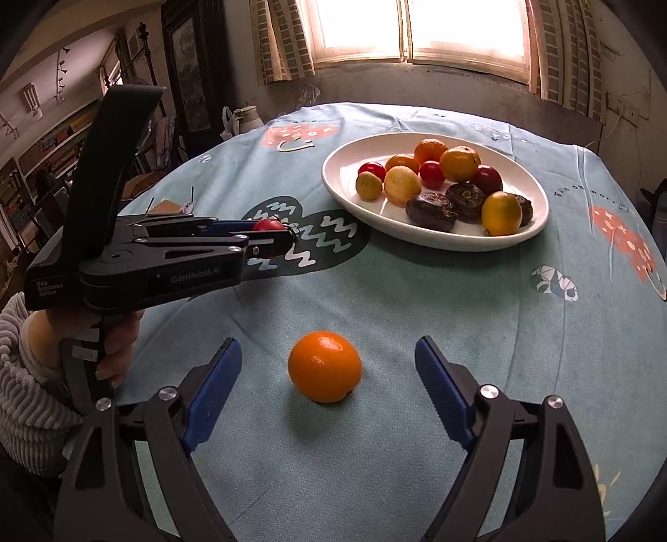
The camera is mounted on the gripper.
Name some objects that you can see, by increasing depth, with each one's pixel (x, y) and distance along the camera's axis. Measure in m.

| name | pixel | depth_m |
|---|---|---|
| orange fruit | [323, 366] | 0.119 |
| yellow small fruit | [501, 214] | 0.175 |
| orange fruit | [458, 164] | 0.214 |
| yellow small fruit | [401, 184] | 0.223 |
| yellow small fruit | [368, 186] | 0.241 |
| orange fruit | [407, 160] | 0.252 |
| orange fruit | [430, 149] | 0.258 |
| white oval plate | [339, 169] | 0.286 |
| white ceramic jug | [244, 120] | 0.949 |

